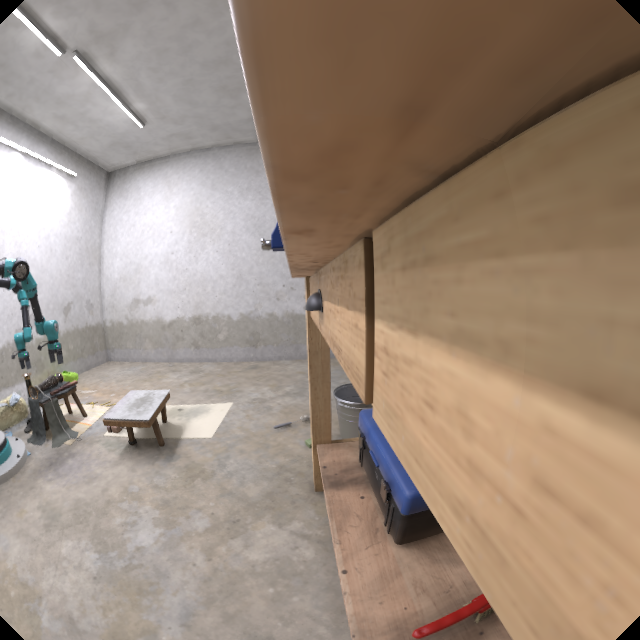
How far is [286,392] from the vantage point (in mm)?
1979

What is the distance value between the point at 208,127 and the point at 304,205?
304.0cm

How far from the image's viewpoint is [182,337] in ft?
9.059

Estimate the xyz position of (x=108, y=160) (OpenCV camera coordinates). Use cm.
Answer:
(-265.5, -200.2, 209.2)

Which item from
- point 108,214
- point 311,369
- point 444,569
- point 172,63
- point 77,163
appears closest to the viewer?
point 444,569

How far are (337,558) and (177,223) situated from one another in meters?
3.219

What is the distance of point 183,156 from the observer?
2.489m

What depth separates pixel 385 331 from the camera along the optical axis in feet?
0.443

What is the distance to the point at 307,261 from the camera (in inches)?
14.25

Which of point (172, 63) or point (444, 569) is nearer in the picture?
point (444, 569)

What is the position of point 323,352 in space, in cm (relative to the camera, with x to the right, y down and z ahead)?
(1.1, 10.3, 82.8)

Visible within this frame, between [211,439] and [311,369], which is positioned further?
[211,439]

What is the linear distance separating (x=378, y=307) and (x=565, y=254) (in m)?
0.115

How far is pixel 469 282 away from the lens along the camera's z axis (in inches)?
2.47

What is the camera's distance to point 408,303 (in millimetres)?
105

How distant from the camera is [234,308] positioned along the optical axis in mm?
2786

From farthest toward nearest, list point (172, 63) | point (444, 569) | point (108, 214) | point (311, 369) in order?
1. point (108, 214)
2. point (172, 63)
3. point (311, 369)
4. point (444, 569)

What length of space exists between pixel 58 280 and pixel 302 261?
310.9 cm

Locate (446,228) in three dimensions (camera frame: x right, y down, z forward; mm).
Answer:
(39, -28, 71)

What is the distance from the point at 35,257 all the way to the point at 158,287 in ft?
5.059

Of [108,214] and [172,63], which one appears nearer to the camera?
[172,63]

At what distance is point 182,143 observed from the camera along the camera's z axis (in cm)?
227.7

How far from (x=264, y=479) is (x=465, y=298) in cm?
117.3
